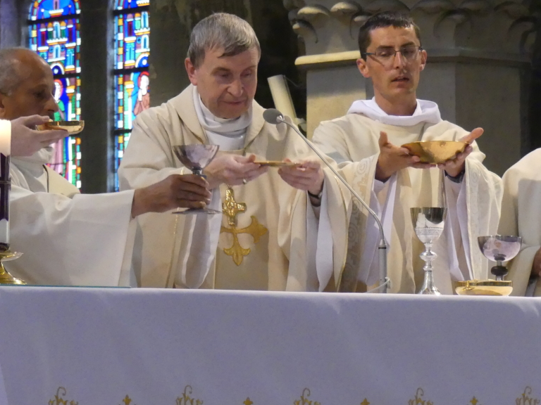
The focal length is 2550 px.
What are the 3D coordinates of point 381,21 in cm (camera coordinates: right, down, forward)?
(40, -65, 909)

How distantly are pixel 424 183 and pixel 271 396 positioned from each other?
340cm

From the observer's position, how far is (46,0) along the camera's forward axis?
78.8 feet

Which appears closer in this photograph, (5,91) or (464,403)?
(464,403)

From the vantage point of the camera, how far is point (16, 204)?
7742mm

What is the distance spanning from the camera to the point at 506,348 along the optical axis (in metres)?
6.16

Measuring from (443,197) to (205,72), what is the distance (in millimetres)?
923

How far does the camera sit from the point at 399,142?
31.0 ft

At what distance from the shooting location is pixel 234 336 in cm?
584

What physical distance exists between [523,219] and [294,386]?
3.75 meters

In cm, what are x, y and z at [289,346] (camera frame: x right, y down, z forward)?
(4, 33, 591)

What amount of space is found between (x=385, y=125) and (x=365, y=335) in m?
3.50

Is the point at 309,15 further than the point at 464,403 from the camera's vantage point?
Yes

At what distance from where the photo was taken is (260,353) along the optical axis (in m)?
5.87

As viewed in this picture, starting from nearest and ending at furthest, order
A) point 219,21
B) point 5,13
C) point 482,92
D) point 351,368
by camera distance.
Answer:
point 351,368 < point 219,21 < point 482,92 < point 5,13

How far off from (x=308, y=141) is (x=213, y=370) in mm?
2533

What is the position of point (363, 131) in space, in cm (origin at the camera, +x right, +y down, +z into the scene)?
(34, -26, 944)

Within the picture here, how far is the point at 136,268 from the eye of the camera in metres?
8.68

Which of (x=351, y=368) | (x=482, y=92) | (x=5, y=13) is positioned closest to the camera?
(x=351, y=368)

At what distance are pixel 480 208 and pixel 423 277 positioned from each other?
1.76 ft

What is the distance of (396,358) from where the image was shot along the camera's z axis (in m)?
6.03

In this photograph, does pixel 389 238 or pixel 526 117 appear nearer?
pixel 389 238

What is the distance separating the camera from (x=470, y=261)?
8.61m
